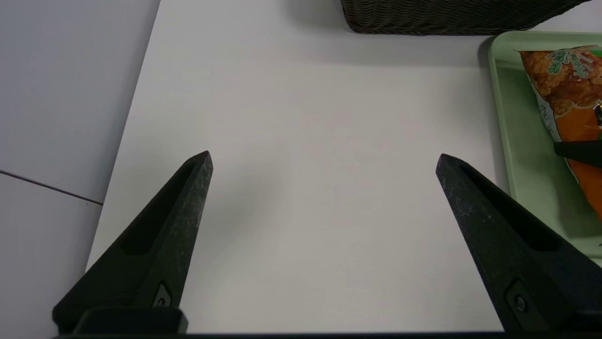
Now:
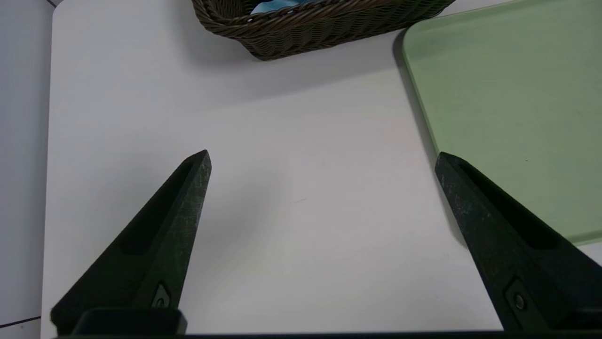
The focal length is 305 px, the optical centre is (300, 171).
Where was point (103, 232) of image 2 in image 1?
[176, 143]
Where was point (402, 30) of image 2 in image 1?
[490, 36]
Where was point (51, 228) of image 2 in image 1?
[130, 128]
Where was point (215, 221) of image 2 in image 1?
[281, 159]
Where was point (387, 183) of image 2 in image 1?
hidden
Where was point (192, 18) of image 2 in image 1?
out of view
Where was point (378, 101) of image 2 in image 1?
[456, 92]
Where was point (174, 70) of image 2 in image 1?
[272, 22]
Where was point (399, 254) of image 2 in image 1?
[450, 230]
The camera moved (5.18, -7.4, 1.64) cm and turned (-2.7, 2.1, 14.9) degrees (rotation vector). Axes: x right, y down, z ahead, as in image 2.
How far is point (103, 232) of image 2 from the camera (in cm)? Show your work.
Same point in image 1: (176, 143)
Lens distortion: small
With the camera's turn undone = (176, 143) rotated by (2.7, -2.1, -14.9) degrees = (158, 163)
Shift in y = 163 - 232 = -69 px
Pixels from centre = 163 - 171 = -8 px
Depth = (focal length * move down - pixels from centre * move ahead) / shift = (305 * (-7.4) - (-8) * 1.64) / (-69) = (-2257 - (-13.12)) / (-69) = -2243.88 / (-69) = 32.5 cm
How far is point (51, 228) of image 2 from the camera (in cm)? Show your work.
Same point in image 1: (130, 128)
Lens distortion: small
With the camera's turn undone = (130, 128) rotated by (2.7, -2.1, -14.9) degrees = (107, 160)
Shift in y = 160 - 228 = -68 px
Pixels from centre = 160 - 171 = -11 px
Depth = (focal length * move down - pixels from centre * move ahead) / shift = (305 * (-7.4) - (-11) * 1.64) / (-68) = (-2257 - (-18.04)) / (-68) = -2238.96 / (-68) = 32.9 cm
